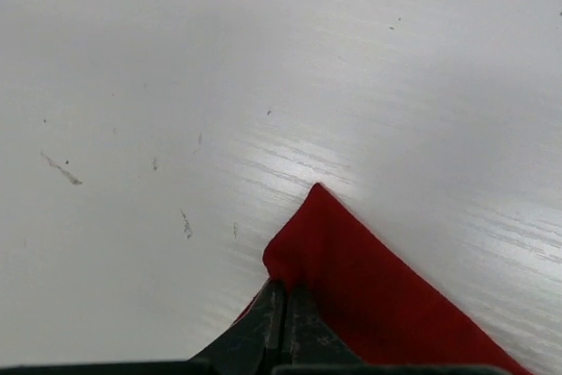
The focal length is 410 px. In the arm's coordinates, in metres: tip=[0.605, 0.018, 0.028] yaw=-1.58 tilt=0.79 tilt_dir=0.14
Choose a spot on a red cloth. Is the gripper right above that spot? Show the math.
Red cloth: pixel (377, 303)
Where the gripper would land: (292, 287)
Offset right in the image: about 0.031 m
Offset up in the image: about -0.005 m
Image right, in the arm's axes = (cos(yaw), sin(yaw)) = (cos(-1.58), sin(-1.58)) = (-0.009, -1.000)
Image up, in the arm's axes = (-sin(yaw), cos(yaw)) = (1.000, -0.009)
Move = offset right * image right + offset up * image up = 0.031 * (-0.009, -1.000) + (-0.005) * (1.000, -0.009) = (-0.005, -0.031) m
Goal = tip + move = (0.605, 0.018) + (-0.005, -0.031) = (0.600, -0.013) m
Length of the move = sqrt((-0.005)^2 + (-0.031)^2) = 0.031 m
Lined up (within 0.02 m)? 0.031 >= 0.02, so no
